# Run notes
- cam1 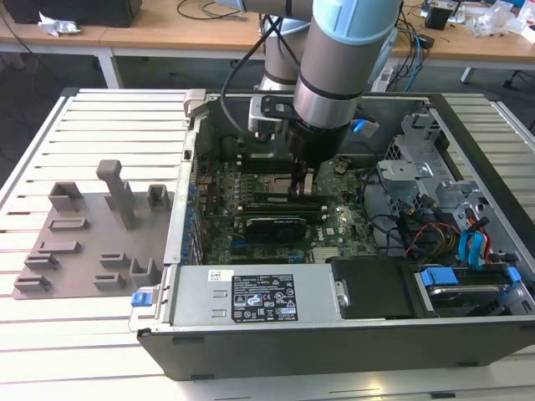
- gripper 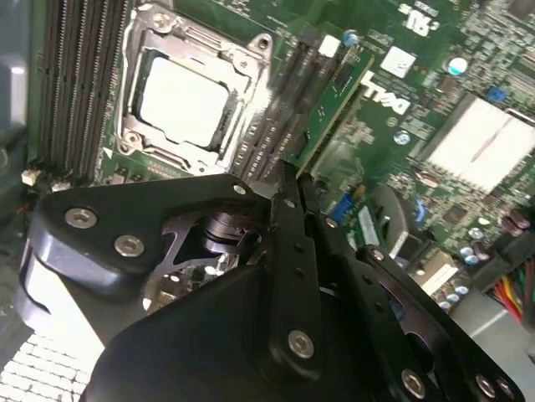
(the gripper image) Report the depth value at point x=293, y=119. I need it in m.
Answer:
0.189
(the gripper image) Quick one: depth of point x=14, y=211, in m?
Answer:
0.231
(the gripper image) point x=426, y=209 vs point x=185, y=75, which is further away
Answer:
point x=426, y=209
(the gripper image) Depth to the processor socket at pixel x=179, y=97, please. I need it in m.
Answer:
0.183
